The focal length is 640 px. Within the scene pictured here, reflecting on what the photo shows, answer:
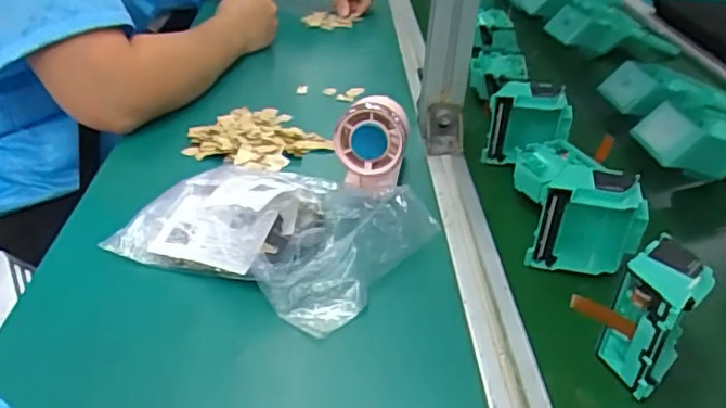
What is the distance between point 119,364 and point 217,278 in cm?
8.5

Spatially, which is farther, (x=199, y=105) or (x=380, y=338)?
(x=199, y=105)

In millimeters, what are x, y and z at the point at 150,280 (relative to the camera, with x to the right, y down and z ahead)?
(-151, 54, 453)

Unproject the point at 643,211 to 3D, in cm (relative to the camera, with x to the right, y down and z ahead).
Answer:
(20.3, 0.5, 46.2)

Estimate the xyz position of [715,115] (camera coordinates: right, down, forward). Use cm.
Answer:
(38.3, -9.6, 69.3)

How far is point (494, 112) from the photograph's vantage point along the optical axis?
24.40 inches

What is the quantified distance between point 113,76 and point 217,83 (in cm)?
18.4

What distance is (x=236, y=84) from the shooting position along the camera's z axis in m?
0.750

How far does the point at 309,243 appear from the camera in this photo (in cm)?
44.9

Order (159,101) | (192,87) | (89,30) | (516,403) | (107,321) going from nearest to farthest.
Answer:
(516,403), (107,321), (89,30), (159,101), (192,87)

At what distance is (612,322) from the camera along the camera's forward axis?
1.310ft

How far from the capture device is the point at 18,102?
744mm

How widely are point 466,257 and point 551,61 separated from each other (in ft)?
1.874

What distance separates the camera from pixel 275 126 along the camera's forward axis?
0.653 meters

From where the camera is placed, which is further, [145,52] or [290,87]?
[290,87]

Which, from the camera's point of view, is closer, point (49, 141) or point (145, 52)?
point (145, 52)

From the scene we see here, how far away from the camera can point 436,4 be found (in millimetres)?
645

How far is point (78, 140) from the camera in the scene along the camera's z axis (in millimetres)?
785

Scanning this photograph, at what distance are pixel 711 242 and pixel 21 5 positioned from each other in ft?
2.159

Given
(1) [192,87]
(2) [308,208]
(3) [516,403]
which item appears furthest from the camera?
(1) [192,87]

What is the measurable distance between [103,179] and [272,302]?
0.217m

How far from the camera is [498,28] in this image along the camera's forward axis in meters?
0.935

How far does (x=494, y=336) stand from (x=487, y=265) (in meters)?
0.074
